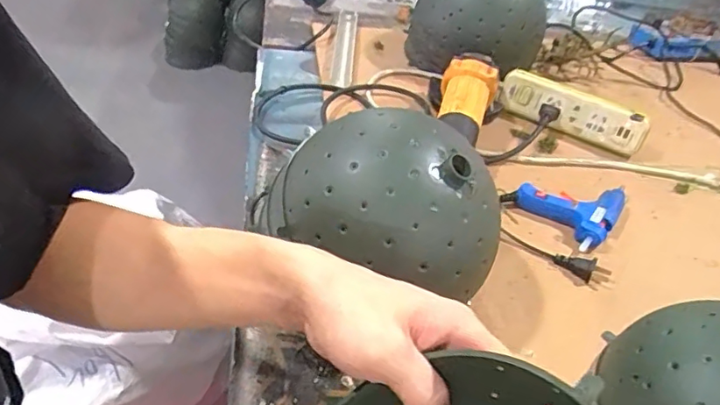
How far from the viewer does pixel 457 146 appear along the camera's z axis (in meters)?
0.465

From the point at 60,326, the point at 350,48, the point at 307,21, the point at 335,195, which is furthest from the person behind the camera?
the point at 307,21

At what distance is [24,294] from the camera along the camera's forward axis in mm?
375

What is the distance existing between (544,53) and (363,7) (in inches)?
15.79

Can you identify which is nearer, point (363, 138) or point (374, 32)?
point (363, 138)

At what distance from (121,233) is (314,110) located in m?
0.464

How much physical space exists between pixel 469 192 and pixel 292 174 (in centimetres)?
14.9

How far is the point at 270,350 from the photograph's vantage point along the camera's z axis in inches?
19.06

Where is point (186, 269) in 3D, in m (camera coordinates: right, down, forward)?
(-0.109, 0.042, 0.350)

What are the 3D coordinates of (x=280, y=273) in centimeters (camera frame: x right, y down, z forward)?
(-4.6, 4.1, 32.4)

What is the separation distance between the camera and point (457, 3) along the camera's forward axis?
0.836 meters

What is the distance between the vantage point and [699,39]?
1018 millimetres

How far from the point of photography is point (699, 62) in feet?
3.428

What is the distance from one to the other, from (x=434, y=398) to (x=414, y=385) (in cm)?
1.3

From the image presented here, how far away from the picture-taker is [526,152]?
2.464 ft

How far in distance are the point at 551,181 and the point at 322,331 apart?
1.748 ft

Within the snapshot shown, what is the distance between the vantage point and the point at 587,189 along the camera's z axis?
73.5 centimetres

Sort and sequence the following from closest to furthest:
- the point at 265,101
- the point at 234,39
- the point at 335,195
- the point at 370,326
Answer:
the point at 370,326 < the point at 335,195 < the point at 265,101 < the point at 234,39

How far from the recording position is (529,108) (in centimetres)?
81.7

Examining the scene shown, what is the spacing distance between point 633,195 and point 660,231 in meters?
0.065

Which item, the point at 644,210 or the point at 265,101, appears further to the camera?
the point at 265,101

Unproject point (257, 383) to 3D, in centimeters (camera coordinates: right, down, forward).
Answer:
(-8.3, 14.8, 45.5)

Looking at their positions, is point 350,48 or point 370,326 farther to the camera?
point 350,48
